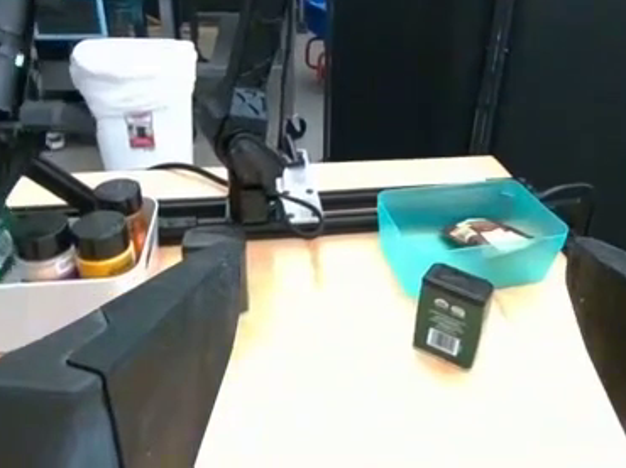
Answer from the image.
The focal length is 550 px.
How far is the jar near (100, 228) in front of your fingers, counting only the direction they point (centimeters)? Answer: 30.9 cm
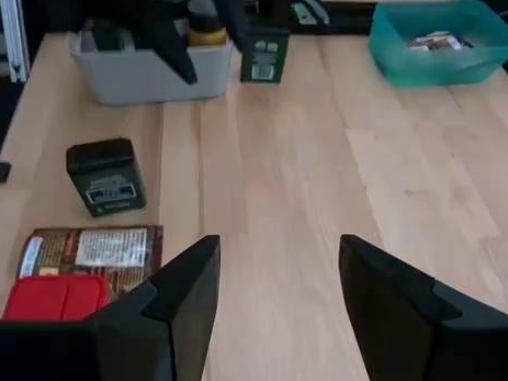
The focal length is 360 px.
How far is the brown packet in front of your fingers, counting only the direction they point (centimeters)? Answer: 19.9 cm
